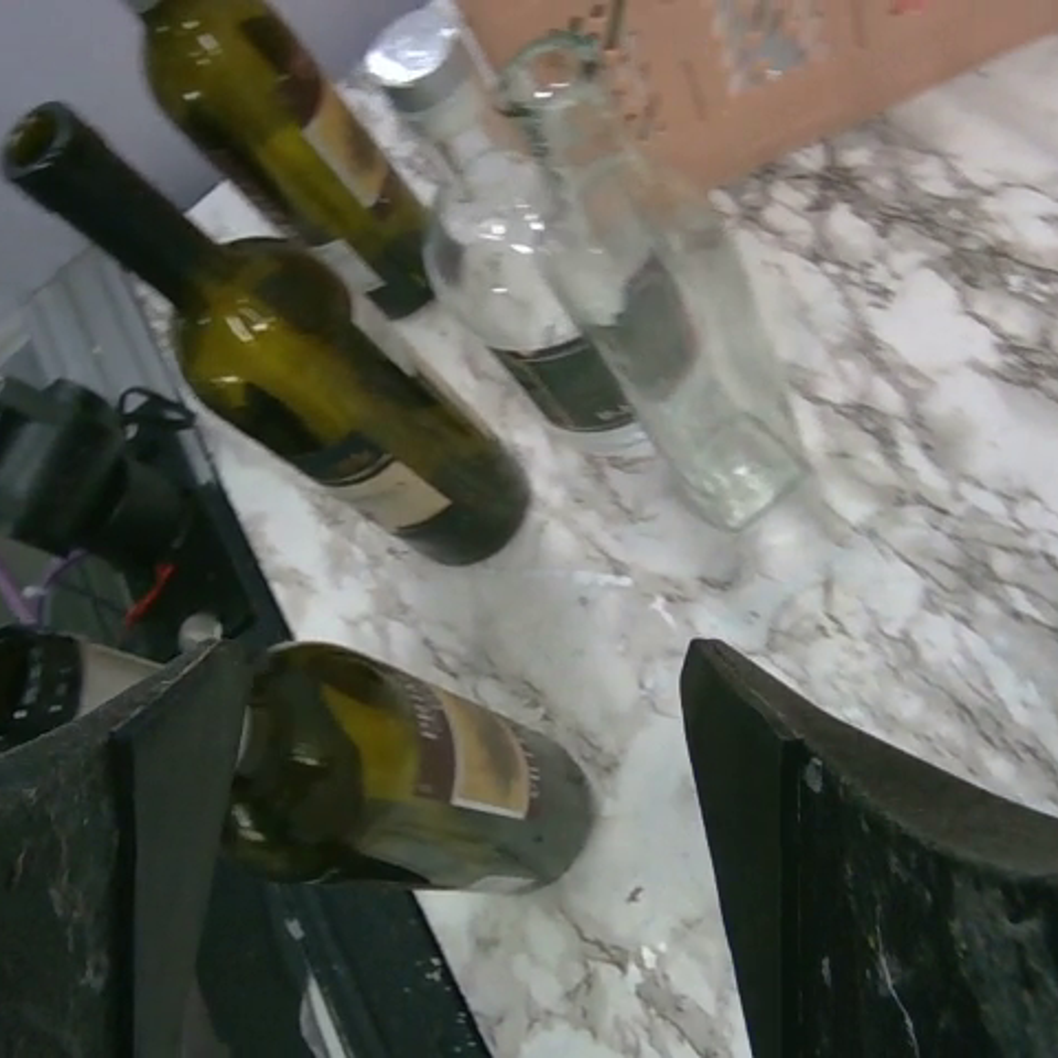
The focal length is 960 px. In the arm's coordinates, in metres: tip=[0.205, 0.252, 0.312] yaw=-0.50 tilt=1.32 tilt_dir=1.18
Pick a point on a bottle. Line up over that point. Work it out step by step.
Bottle: pixel (329, 397)
Where the gripper would land: (770, 849)
Error right in the picture ≈ -0.122 m
Error up in the picture ≈ 0.156 m
Picture right, in the arm's axes = (cos(yaw), sin(yaw)) = (cos(-0.50), sin(-0.50)) = (0.878, -0.479)
Picture up, in the arm's axes = (-sin(yaw), cos(yaw)) = (0.479, 0.878)
Move = error right * picture right + error up * picture up = -0.122 * (0.878, -0.479) + 0.156 * (0.479, 0.878) = (-0.032, 0.195) m
Goal = tip + move = (0.205, 0.252) + (-0.032, 0.195) = (0.173, 0.447) m
Length of the move = sqrt((-0.032)^2 + 0.195^2) = 0.198 m
Lined up to begin with (within 0.02 m)? 0.198 >= 0.02, so no
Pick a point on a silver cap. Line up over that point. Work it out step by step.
Silver cap: pixel (422, 65)
Where the gripper would land: (770, 849)
Error right in the picture ≈ -0.047 m
Error up in the picture ≈ 0.221 m
Picture right, in the arm's axes = (cos(yaw), sin(yaw)) = (cos(-0.50), sin(-0.50)) = (0.878, -0.479)
Picture up, in the arm's axes = (-sin(yaw), cos(yaw)) = (0.479, 0.878)
Move = error right * picture right + error up * picture up = -0.047 * (0.878, -0.479) + 0.221 * (0.479, 0.878) = (0.065, 0.217) m
Goal = tip + move = (0.205, 0.252) + (0.065, 0.217) = (0.270, 0.469) m
Length of the move = sqrt(0.065^2 + 0.217^2) = 0.227 m
Lined up to begin with (within 0.02 m)? 0.227 >= 0.02, so no
